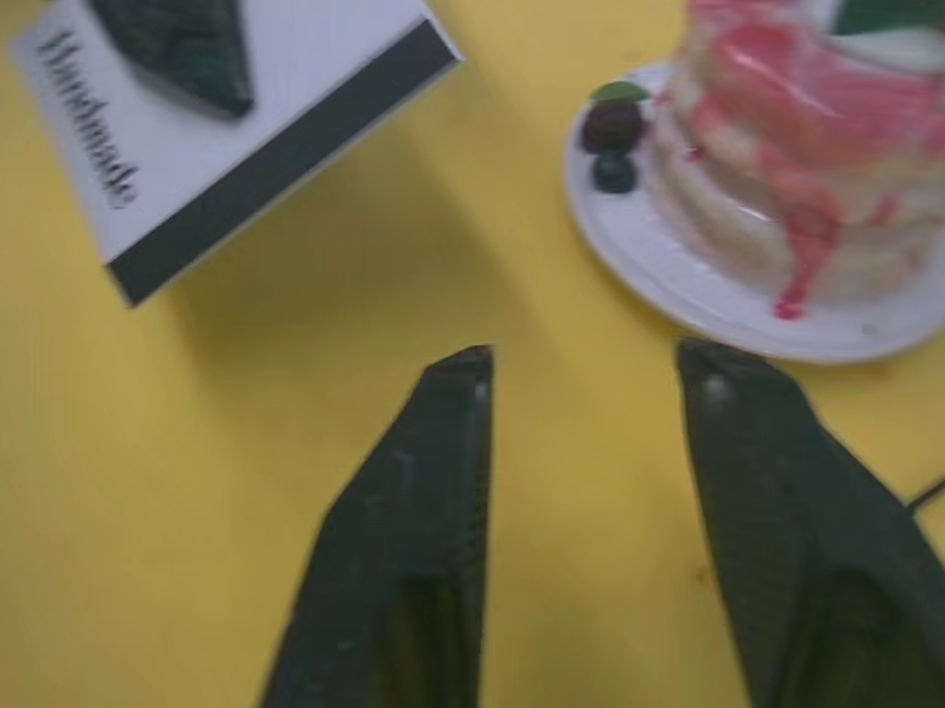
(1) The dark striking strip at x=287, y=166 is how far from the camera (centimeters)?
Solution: 13.0 centimeters
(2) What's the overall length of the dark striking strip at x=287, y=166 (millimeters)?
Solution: 81 millimeters
